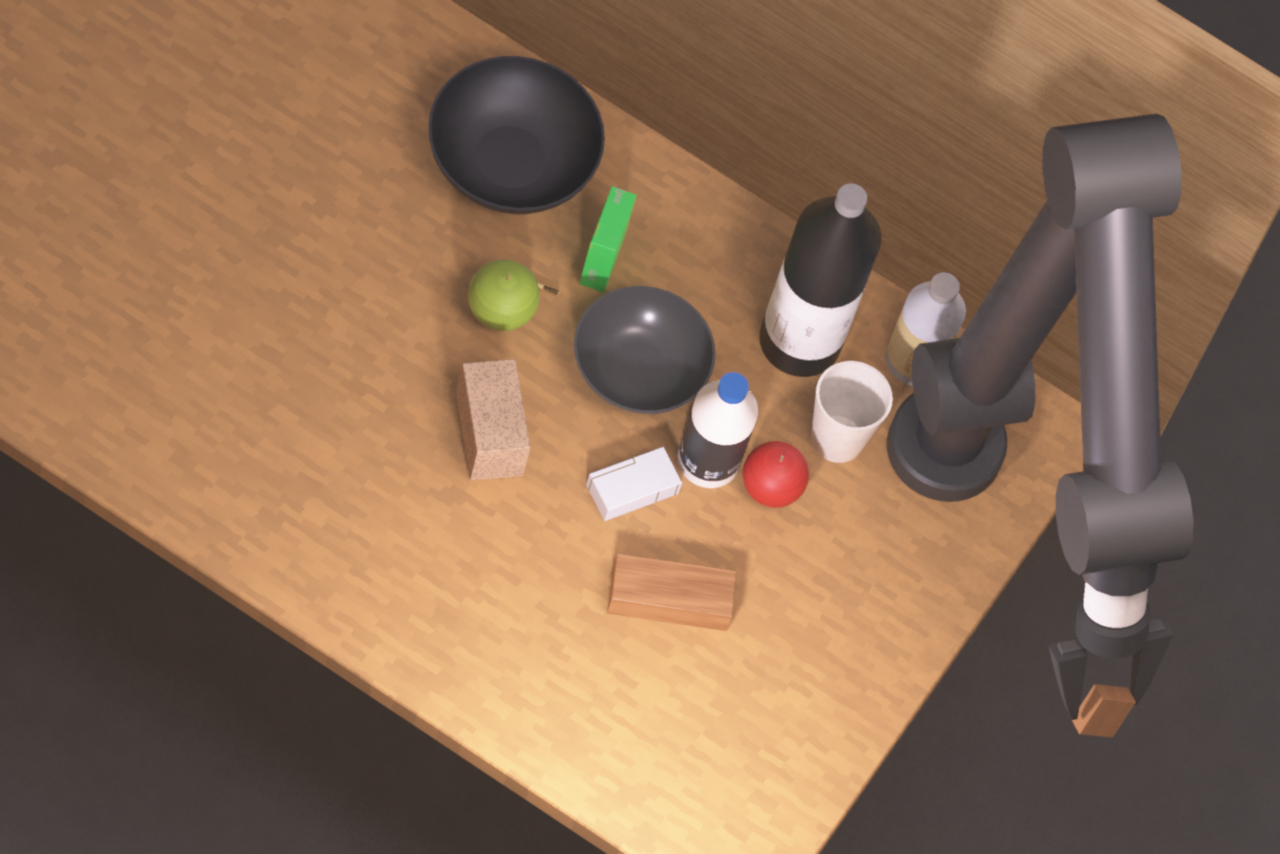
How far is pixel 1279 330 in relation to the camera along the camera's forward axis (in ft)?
20.441

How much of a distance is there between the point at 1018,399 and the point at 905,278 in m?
0.909

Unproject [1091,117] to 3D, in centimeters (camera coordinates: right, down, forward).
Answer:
(49.4, -33.9, 548.6)

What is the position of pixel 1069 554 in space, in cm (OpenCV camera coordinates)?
(39.9, 11.8, 465.1)

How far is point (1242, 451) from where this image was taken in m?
6.146

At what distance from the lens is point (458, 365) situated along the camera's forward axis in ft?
17.081

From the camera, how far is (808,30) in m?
5.678

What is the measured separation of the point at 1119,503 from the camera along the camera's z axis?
180.92 inches

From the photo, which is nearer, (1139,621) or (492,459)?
(1139,621)

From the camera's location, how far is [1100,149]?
14.881ft

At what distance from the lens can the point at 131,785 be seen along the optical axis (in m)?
5.749

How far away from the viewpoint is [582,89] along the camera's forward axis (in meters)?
5.309

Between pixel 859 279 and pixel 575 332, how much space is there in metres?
0.313

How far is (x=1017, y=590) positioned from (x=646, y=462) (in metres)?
0.985

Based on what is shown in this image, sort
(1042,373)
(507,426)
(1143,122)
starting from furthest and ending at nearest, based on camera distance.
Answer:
(1042,373) > (507,426) > (1143,122)

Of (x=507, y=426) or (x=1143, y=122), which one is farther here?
(x=507, y=426)

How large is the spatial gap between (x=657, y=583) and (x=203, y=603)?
941mm
